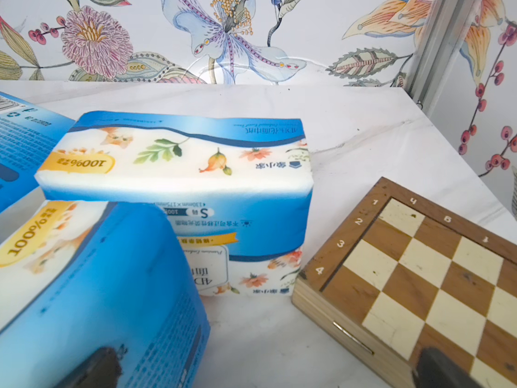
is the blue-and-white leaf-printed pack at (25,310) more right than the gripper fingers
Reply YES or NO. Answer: NO
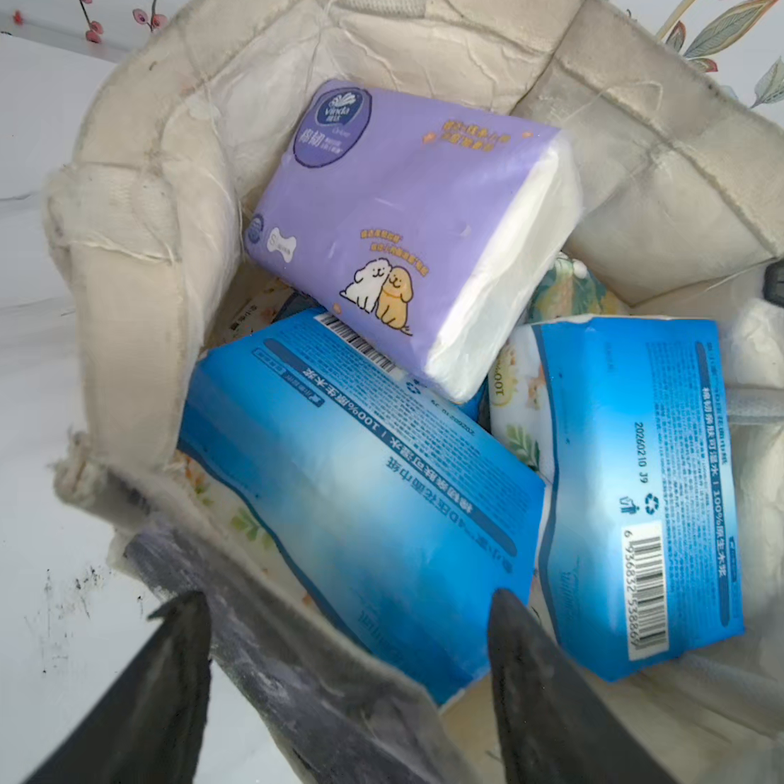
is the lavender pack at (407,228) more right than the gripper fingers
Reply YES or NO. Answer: YES
